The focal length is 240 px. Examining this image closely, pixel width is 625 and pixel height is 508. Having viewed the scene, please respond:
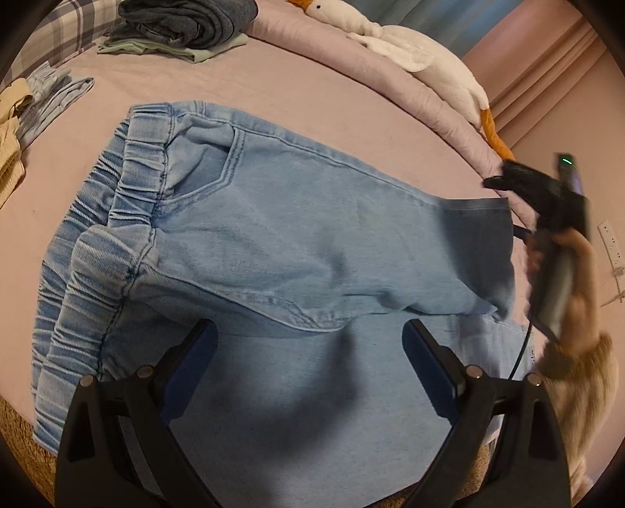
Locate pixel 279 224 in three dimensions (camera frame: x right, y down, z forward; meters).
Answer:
(-0.022, -0.021, 0.159)

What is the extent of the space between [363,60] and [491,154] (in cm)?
49.7

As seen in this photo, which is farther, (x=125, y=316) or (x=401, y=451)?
(x=401, y=451)

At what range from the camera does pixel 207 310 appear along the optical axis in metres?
0.112

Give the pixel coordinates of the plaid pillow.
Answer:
[74, 23]

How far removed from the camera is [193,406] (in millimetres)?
98

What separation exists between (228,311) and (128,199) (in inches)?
3.36

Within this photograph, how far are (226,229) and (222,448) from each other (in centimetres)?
12.8

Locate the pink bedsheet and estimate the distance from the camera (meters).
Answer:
(273, 78), 0.289 meters

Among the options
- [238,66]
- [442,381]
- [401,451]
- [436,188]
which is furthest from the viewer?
[436,188]

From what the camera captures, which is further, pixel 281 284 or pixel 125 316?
pixel 281 284

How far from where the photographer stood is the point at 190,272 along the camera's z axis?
4.44 inches

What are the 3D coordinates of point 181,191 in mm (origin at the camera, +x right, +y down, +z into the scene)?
(-84, -40, 132)

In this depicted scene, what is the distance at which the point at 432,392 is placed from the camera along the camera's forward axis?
2.95 inches

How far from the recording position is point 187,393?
0.070 metres

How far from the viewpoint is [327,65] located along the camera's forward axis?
1.354 ft

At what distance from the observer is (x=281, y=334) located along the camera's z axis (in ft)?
0.453

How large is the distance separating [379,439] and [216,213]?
7.63 inches

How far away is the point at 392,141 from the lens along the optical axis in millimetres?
352
